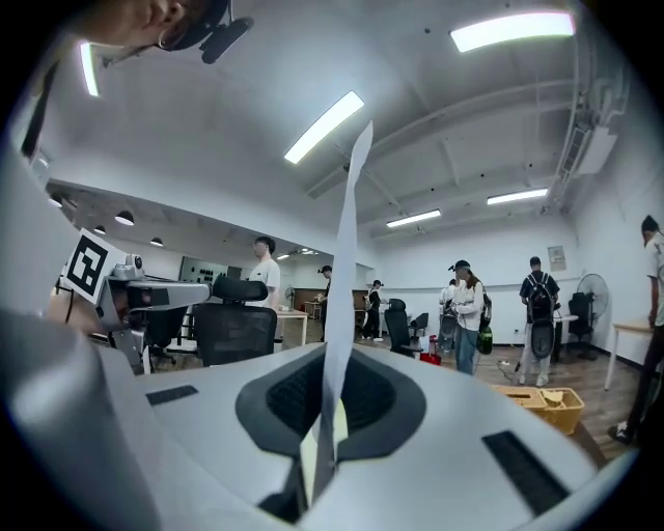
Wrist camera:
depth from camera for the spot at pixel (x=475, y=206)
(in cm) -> Approx. 289.6 centimeters.
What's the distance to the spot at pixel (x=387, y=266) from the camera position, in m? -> Approx. 5.012 meters.
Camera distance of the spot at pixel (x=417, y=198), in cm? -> Approx. 332.8 centimeters.
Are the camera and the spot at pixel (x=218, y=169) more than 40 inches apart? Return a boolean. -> True
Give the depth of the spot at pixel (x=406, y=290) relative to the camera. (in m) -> Approx. 4.475 meters.
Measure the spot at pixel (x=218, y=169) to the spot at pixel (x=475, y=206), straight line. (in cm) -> Approx. 556.9 centimeters.
